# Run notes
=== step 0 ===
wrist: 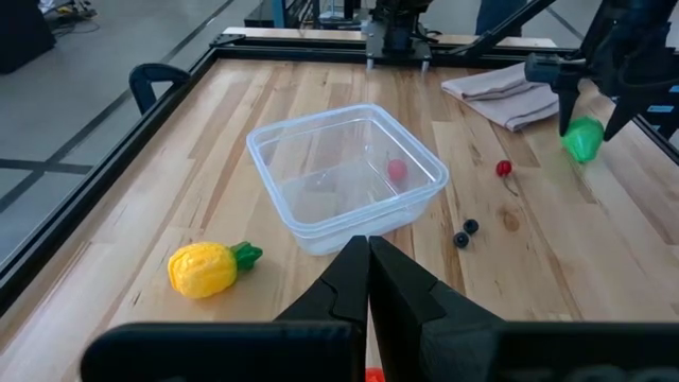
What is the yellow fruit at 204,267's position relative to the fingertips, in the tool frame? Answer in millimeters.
Left by 127 mm / down by 101 mm / forward by 153 mm.
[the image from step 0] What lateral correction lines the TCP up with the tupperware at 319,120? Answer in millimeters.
Left by 39 mm.
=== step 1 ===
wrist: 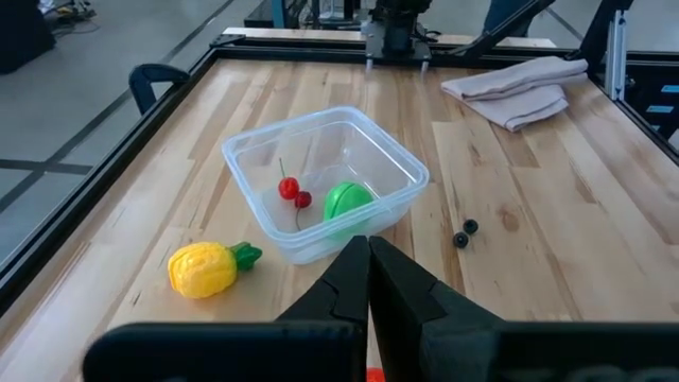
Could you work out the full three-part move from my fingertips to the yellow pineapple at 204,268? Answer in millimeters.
Left by 127 mm / down by 102 mm / forward by 153 mm.
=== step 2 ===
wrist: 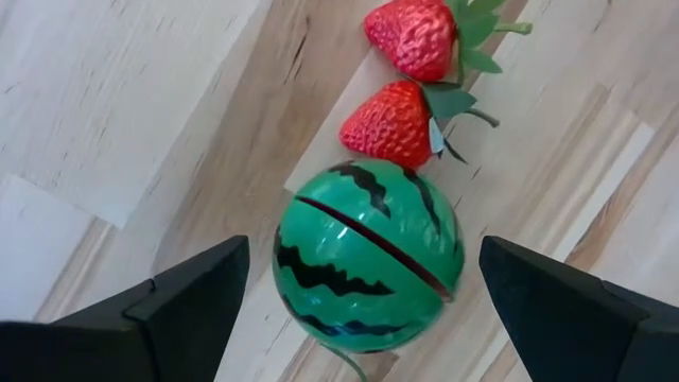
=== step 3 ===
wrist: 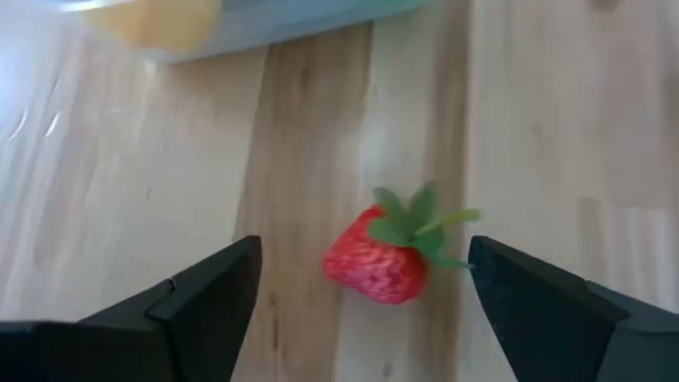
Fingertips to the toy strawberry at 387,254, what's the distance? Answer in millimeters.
About 4 mm.
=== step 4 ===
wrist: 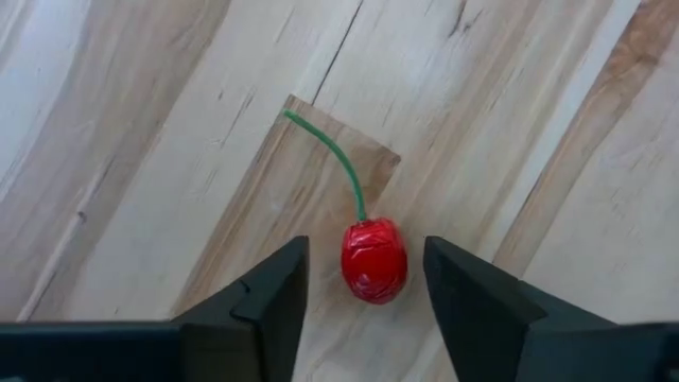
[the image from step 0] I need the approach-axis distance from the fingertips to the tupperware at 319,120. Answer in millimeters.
About 322 mm.
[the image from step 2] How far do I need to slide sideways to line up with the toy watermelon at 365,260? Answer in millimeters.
Left by 4 mm.
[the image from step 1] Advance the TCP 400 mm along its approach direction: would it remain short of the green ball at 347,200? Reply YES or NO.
NO.
